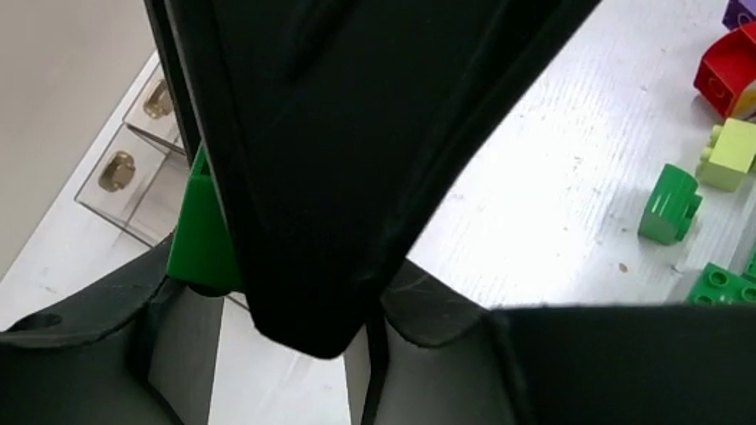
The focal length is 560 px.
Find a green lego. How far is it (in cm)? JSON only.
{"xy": [671, 207], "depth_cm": 31.9}
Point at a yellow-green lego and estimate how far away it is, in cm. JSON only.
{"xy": [729, 157], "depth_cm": 32.4}
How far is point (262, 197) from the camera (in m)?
0.063
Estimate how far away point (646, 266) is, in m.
0.343
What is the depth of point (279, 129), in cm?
6.2
